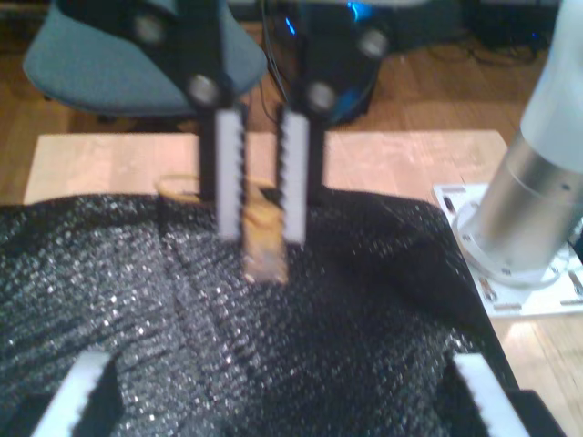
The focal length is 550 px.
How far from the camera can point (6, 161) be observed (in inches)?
64.65

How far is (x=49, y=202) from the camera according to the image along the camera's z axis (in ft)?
1.546

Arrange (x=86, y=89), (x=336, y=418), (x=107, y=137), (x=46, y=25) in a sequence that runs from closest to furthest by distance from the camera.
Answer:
(x=336, y=418)
(x=107, y=137)
(x=86, y=89)
(x=46, y=25)

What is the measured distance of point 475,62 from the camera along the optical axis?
2279 millimetres

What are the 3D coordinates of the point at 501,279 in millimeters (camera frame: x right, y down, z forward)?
(202, 55, 542)

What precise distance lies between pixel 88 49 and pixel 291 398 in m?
0.990

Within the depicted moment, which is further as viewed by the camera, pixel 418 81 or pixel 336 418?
pixel 418 81

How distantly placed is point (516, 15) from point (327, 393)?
247.2cm

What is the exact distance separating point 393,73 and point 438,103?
0.729 ft

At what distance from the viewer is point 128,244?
0.451 m

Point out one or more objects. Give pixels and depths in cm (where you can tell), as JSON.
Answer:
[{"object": "blue chair", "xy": [109, 68], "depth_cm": 111.4}, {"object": "black bubbled mat", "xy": [364, 300], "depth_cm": 44.4}, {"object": "cable", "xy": [263, 242]}, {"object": "pale wooden desk", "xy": [401, 159], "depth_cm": 67.6}]

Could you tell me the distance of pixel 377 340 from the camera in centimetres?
42.2

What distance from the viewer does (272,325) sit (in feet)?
1.378

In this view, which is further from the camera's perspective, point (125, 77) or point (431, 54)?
point (431, 54)

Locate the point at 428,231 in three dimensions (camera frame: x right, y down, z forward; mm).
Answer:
(123, 8, 502)

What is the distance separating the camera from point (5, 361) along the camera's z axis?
377mm

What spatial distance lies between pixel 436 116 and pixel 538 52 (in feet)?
2.373

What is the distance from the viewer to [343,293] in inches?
17.57
